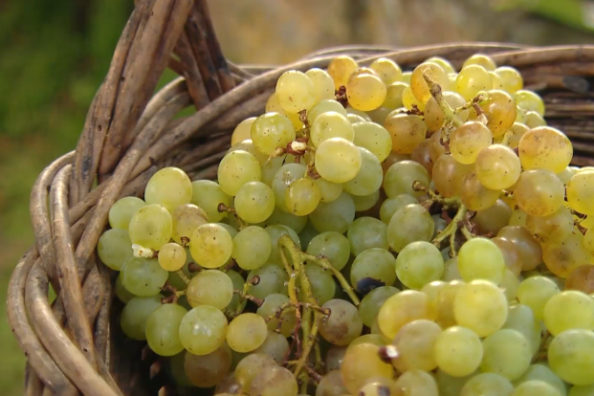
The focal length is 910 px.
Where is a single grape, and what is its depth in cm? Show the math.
Position in the image: (165, 329)
Edge pixels: (161, 355), (170, 303)
Size in pixels = √((170 − 161)² + (355 − 303)²) = 53 px
True size ≈ 1.6 cm
Distance from the camera = focal length × true size / size in pixels = 910 × 1.6 / 53 = 27.5 cm
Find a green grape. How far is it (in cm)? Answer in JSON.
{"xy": [580, 357], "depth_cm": 24.5}
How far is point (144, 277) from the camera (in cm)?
28.3
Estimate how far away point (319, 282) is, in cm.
28.6
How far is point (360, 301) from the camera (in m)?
0.287
